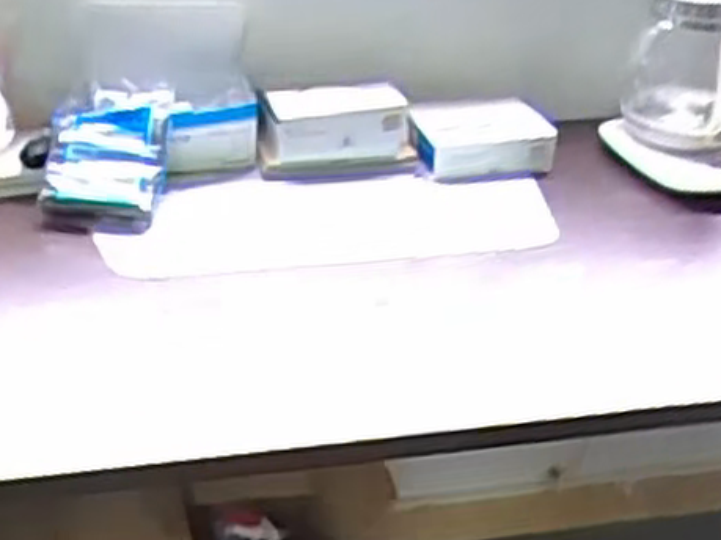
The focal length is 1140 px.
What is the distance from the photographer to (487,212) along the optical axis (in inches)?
49.12

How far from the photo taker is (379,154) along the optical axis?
130.1 centimetres

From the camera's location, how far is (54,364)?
1040mm

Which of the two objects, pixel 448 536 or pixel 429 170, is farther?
pixel 448 536

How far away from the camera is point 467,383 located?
3.943ft

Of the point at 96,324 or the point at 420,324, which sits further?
the point at 420,324

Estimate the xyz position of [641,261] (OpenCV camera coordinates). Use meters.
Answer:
(0.287, -0.009, 1.192)

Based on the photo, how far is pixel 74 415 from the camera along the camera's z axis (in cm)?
105.6

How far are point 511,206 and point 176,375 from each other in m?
0.414

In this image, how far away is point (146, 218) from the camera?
1.172 m

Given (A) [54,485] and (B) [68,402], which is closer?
(A) [54,485]

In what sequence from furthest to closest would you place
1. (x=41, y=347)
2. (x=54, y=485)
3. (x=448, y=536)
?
(x=448, y=536) → (x=41, y=347) → (x=54, y=485)

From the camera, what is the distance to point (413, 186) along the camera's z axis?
1.295 metres

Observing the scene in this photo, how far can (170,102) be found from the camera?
1.211 meters

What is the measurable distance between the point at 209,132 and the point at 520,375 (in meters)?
0.422

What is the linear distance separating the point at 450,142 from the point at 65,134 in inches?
16.71

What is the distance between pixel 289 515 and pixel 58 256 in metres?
0.474

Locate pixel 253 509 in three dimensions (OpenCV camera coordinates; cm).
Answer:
(-12.7, 28.5, 135.0)

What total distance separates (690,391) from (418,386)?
0.332 m

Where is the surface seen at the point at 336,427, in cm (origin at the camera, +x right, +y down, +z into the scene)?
(-2.5, 16.3, 117.9)

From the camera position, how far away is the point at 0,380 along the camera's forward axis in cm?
101.7

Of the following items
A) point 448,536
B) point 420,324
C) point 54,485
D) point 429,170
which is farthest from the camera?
point 448,536

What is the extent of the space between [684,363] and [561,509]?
0.601 meters
